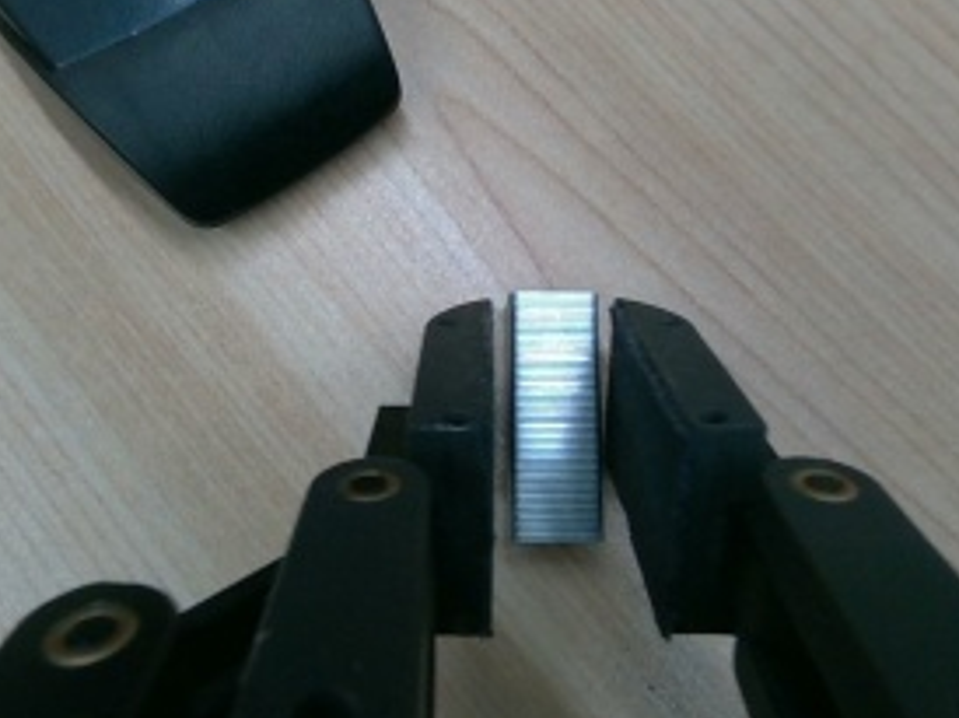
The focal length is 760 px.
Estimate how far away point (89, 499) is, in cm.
10.7
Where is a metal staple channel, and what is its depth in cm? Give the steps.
Location: (554, 316)
Opposite edges: (556, 292), (556, 541)
Span in pixels = 541 - 292 = 249 px
Physical span ≈ 3.1 cm
Depth = focal length · physical span / span in pixels = 760 · 3.1 / 249 = 9.5 cm
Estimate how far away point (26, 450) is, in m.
0.108
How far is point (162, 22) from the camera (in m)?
0.107
